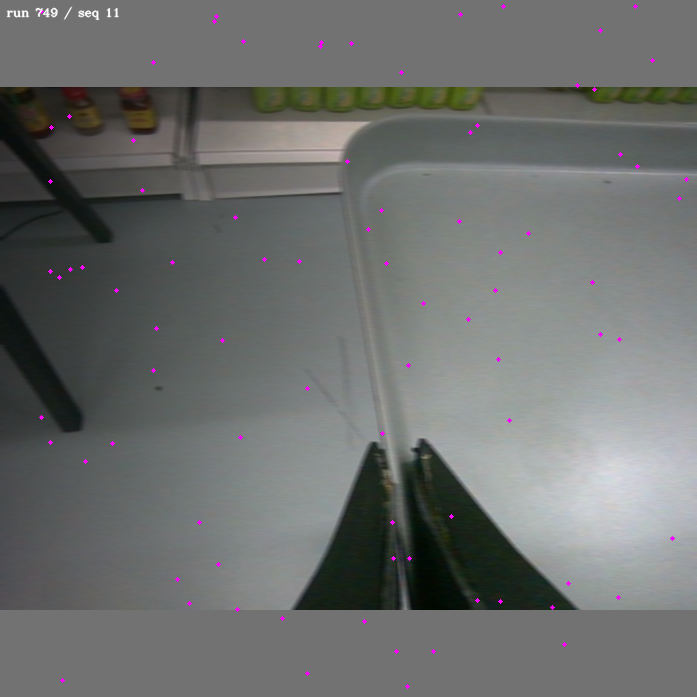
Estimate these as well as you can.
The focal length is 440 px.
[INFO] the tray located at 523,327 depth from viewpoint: 13 cm.
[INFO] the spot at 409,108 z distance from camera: 135 cm.
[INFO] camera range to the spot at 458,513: 7 cm.
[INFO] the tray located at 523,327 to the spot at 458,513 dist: 7 cm.
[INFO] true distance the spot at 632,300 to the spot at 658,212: 5 cm.
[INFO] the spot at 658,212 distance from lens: 17 cm.
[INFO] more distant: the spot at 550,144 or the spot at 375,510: The spot at 550,144.
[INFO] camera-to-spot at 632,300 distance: 14 cm.
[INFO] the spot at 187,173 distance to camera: 124 cm.
